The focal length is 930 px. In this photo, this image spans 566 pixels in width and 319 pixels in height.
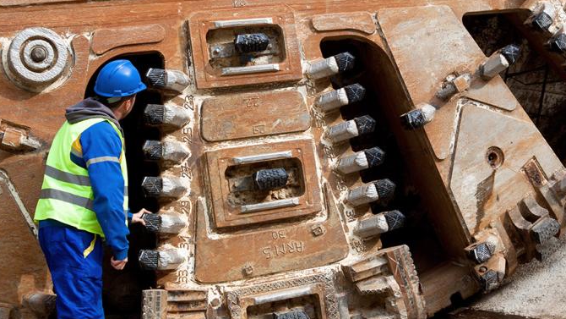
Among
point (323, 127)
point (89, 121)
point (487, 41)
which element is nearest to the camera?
point (89, 121)

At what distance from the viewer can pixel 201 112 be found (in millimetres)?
4498

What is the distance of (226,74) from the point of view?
4.54 meters

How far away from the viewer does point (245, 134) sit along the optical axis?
4.54m

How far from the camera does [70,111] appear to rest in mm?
3887

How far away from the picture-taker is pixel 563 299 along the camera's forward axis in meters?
4.86

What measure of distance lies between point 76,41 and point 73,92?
0.85 ft

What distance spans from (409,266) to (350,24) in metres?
1.28

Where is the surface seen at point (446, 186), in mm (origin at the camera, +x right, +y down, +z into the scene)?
(862, 143, 4961)

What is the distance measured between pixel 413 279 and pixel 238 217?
948mm

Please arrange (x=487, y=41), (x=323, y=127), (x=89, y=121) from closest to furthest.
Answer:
1. (x=89, y=121)
2. (x=323, y=127)
3. (x=487, y=41)

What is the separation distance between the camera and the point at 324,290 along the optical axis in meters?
4.51

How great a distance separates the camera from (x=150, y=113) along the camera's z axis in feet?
14.2

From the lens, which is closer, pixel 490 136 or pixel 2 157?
pixel 2 157

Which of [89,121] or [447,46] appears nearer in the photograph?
[89,121]

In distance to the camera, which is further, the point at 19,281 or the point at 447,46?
the point at 447,46

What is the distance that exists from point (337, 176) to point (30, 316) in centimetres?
164

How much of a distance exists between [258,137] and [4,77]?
124 cm

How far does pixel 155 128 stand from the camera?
16.2ft

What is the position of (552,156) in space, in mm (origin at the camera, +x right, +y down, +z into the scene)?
(1507, -19, 5285)

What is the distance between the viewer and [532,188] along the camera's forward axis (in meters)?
5.18

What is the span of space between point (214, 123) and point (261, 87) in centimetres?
33

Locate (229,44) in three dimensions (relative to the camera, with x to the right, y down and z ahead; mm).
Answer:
(-268, -573, 4628)
